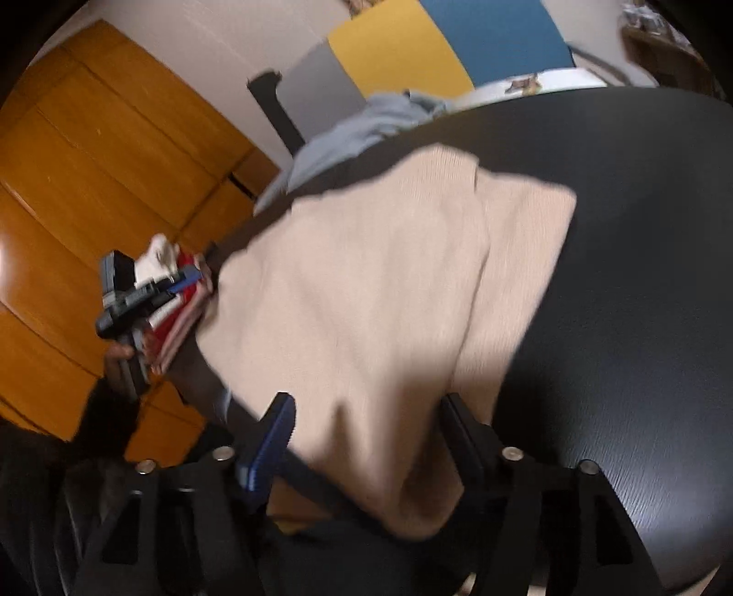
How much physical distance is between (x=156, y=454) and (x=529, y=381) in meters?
1.58

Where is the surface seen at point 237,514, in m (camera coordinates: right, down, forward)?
(-0.032, 0.048, 0.053)

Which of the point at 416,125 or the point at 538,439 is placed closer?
the point at 538,439

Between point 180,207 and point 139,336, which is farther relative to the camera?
point 180,207

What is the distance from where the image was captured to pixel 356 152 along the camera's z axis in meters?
0.71

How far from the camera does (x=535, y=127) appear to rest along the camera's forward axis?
208 mm

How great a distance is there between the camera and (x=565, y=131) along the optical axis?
0.586ft

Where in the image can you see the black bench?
(642, 284)

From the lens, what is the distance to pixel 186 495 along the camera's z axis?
5.6 centimetres

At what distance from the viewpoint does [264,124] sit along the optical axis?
124.7 centimetres

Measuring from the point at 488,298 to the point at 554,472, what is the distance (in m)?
0.10

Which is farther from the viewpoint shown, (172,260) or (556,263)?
(172,260)

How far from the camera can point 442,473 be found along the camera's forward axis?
0.383 feet

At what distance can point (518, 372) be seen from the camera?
12.3 cm

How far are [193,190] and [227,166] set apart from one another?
0.27 meters

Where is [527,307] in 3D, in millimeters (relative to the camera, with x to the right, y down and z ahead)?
(84, -7, 131)

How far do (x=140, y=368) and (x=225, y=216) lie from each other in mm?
1208

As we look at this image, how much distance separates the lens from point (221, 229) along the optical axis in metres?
1.24
